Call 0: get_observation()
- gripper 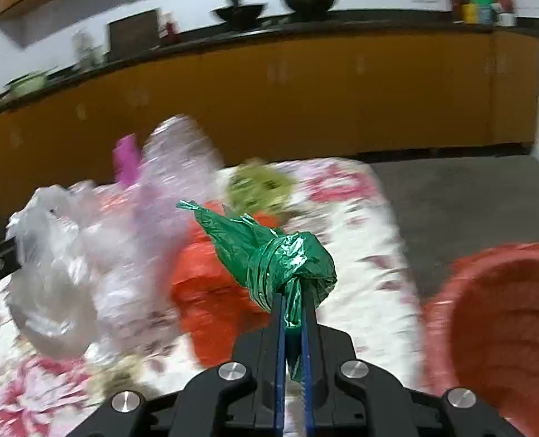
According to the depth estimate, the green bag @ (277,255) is 0.132 m from the camera.
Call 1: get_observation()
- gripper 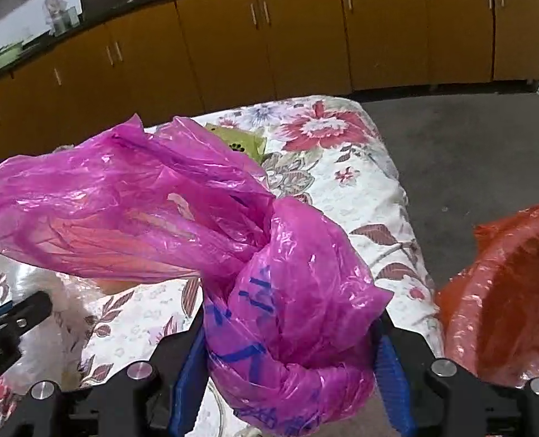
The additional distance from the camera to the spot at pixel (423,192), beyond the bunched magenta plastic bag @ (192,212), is 0.964 m.
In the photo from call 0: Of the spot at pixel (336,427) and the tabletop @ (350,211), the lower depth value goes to the spot at pixel (336,427).
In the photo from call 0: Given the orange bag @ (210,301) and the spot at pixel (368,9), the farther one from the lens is the spot at pixel (368,9).
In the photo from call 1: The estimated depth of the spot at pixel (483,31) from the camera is 1.307 m.
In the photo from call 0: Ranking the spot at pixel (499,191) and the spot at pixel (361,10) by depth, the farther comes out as the spot at pixel (361,10).
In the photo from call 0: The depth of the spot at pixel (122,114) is 1.758 m.
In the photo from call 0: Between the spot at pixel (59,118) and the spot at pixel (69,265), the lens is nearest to the spot at pixel (69,265).
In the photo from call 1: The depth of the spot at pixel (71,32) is 1.405 m.
